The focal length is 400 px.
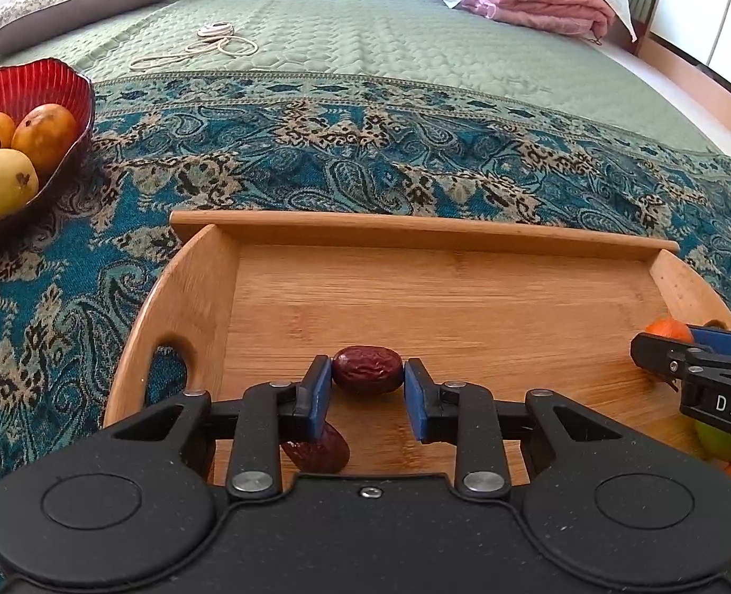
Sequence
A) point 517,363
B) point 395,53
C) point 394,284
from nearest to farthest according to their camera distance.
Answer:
point 517,363 → point 394,284 → point 395,53

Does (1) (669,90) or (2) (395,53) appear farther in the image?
(1) (669,90)

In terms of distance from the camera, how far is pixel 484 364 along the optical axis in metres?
0.189

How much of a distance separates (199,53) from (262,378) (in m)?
0.506

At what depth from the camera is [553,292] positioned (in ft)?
0.735

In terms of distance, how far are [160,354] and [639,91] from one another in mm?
1020

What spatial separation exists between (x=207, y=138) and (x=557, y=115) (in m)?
0.427

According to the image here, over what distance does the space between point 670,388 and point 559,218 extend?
0.158m

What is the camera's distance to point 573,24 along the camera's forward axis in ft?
2.881

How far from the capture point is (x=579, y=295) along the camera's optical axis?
8.85 inches

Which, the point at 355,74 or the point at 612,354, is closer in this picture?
the point at 612,354

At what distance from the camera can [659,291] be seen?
23.9cm

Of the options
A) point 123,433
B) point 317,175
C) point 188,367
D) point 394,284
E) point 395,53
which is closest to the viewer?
point 123,433

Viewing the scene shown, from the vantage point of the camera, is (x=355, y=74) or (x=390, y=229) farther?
(x=355, y=74)

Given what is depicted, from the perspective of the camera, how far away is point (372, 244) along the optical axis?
225 mm

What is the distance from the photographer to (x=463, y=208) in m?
0.274

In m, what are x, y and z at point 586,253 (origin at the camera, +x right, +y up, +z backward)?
(0.154, 0.028, -0.244)

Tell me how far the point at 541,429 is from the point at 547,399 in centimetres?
1.6

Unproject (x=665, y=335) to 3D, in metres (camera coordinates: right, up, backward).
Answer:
(0.165, -0.024, -0.171)

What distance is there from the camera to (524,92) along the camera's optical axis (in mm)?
473

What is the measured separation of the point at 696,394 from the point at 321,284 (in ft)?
0.666

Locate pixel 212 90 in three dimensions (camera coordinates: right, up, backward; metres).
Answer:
(-0.166, 0.219, -0.360)

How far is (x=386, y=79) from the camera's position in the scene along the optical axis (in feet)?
1.343
